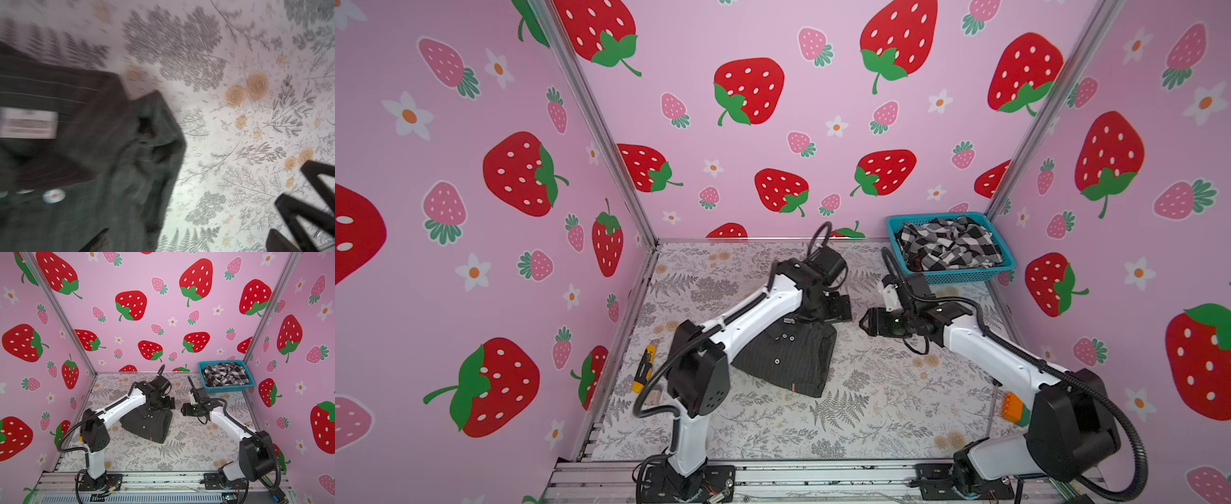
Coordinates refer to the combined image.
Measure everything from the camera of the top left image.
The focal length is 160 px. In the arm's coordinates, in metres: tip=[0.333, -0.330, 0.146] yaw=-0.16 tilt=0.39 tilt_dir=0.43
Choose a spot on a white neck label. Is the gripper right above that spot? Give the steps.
White neck label: pixel (25, 122)
Going straight down, the gripper lands at: (157, 161)
Gap right in the image ~ -0.107 m
Gap up in the image ~ 0.056 m
Image right, in the arm's axes = (cos(yaw), sin(yaw)) = (cos(-0.16), sin(-0.16)) = (0.987, -0.159)
Image up, in the arm's axes = (-sin(yaw), cos(yaw)) = (0.159, 0.987)
Move = gap right * image right + gap up * image up = -0.107 * (0.987, -0.159) + 0.056 * (0.159, 0.987) = (-0.097, 0.072) m
New position = tip + move = (0.333, -0.330) + (-0.097, 0.072) = (0.236, -0.258) m
Distance to move = sqrt((-0.097)**2 + 0.072**2) = 0.121 m
Lined up (within 0.02 m)? 0.121 >= 0.02, so no
